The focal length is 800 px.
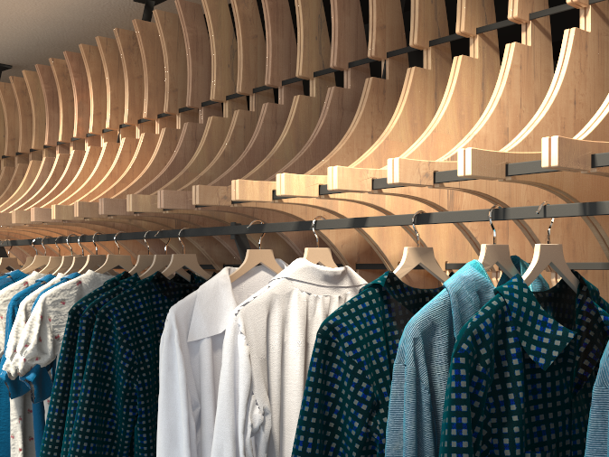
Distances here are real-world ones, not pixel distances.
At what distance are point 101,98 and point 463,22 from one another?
7.83 feet

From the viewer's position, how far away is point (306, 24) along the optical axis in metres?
3.10

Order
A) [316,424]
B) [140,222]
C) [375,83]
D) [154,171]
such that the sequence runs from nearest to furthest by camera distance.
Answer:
[316,424] → [375,83] → [140,222] → [154,171]

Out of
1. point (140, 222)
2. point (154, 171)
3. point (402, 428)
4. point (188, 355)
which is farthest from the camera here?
point (154, 171)

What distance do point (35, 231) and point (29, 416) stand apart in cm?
108

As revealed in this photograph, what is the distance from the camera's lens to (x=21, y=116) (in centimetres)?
496

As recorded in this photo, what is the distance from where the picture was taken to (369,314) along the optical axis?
1.73 m

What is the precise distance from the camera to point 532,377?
1.56 m

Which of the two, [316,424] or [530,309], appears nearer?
[530,309]

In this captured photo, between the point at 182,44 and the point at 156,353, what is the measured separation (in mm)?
1868

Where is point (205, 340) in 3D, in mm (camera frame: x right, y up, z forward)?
(-263, -300, 2111)

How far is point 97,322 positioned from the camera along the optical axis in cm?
234

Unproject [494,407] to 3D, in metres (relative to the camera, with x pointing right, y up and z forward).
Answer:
(0.35, -0.33, 1.51)

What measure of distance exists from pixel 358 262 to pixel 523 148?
81 cm

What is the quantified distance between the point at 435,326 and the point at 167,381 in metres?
0.82

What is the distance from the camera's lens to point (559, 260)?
166cm

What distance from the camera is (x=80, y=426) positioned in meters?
2.29

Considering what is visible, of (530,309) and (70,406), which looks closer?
(530,309)

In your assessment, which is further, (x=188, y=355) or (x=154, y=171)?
(x=154, y=171)

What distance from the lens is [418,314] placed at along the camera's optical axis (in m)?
1.54

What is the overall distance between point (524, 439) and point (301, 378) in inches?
26.6

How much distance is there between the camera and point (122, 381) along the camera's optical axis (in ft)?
7.64

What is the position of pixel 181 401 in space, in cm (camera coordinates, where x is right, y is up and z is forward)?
(-32, -45, 204)
